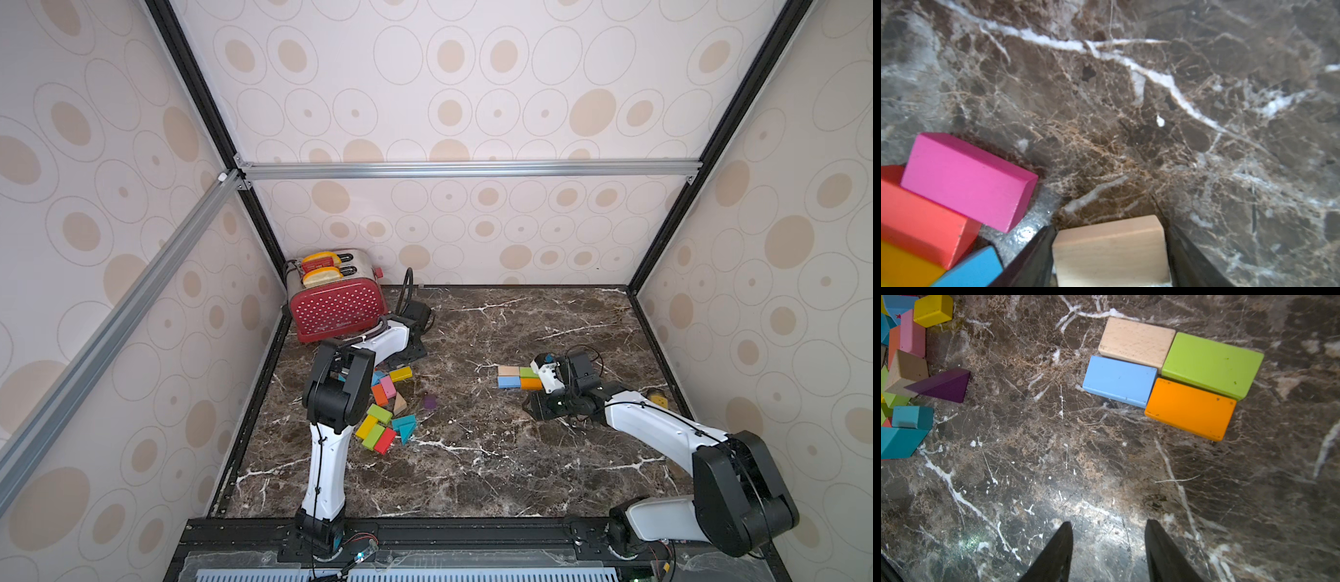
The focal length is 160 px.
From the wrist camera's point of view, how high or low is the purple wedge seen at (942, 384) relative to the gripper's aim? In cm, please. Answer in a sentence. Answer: In the gripper frame, the vertical correction needed to align with the purple wedge seen at (942, 384) is 5.5cm up.
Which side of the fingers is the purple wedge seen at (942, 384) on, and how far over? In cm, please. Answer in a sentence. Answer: The lateral offset of the purple wedge seen at (942, 384) from the gripper fingertips is 19.9cm left.
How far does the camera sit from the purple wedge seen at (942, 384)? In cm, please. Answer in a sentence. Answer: The distance between the lens and the purple wedge seen at (942, 384) is 19.0cm.
